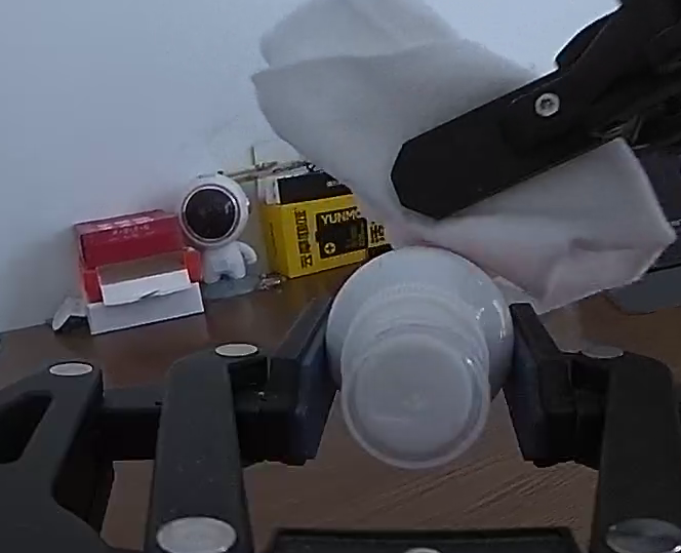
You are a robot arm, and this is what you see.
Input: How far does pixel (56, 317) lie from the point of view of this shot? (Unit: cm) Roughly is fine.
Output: It's about 78 centimetres away.
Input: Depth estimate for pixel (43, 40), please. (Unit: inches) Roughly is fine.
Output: The depth is 30 inches.
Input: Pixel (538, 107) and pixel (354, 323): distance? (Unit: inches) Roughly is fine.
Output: It's about 2 inches.
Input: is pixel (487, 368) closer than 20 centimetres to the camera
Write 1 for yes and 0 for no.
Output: 1
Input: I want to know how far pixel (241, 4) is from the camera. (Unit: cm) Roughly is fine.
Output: That's 83 centimetres.
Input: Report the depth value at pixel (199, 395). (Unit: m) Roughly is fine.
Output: 0.10 metres from the camera.
